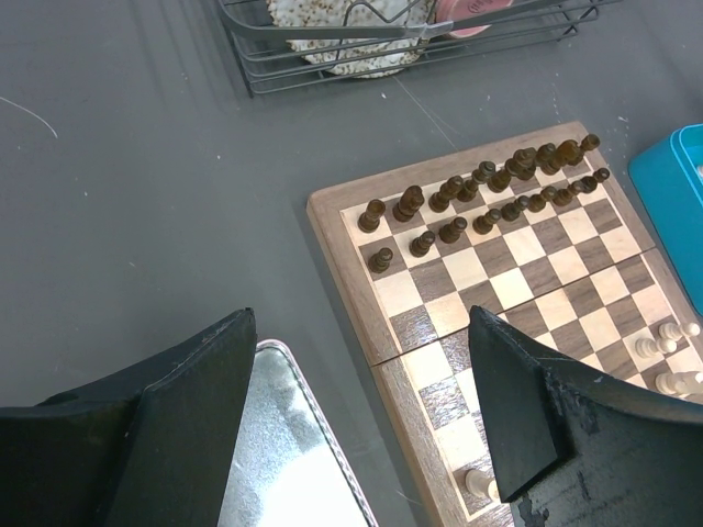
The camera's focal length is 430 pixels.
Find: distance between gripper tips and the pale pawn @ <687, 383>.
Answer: around 12.4 in
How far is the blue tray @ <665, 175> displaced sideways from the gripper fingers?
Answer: right: 11.6 in
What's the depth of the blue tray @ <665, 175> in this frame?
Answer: around 16.2 in
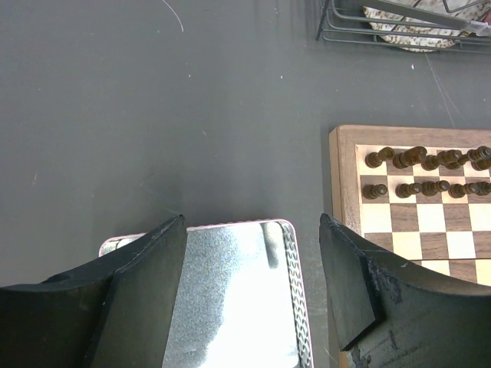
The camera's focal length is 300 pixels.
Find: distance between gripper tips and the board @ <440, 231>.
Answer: around 10.3 in
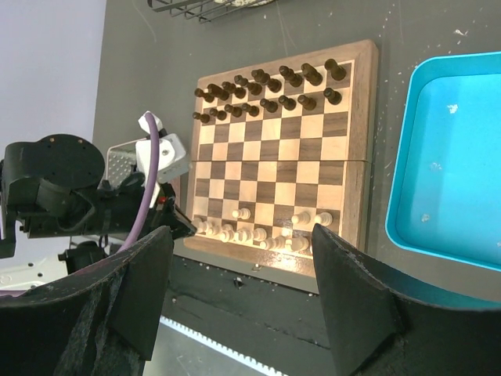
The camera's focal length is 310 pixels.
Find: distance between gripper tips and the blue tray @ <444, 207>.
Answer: around 10.5 in
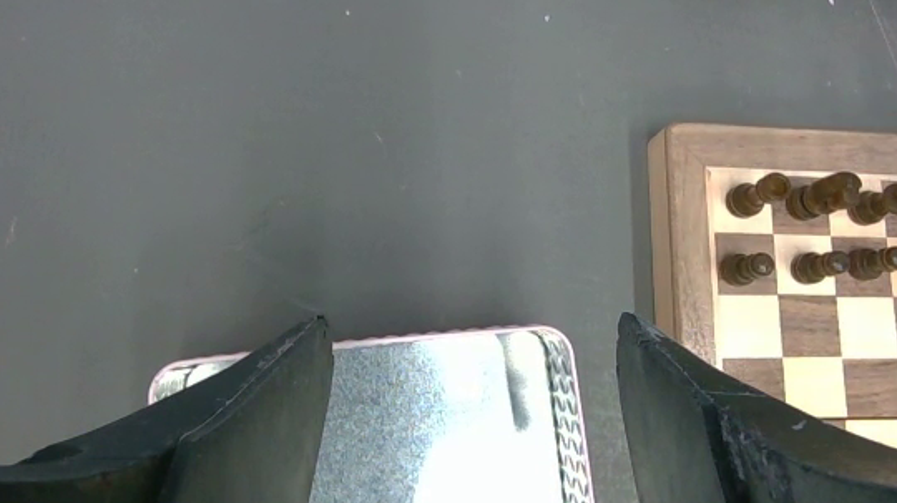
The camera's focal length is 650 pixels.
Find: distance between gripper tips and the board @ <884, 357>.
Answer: around 10.3 in
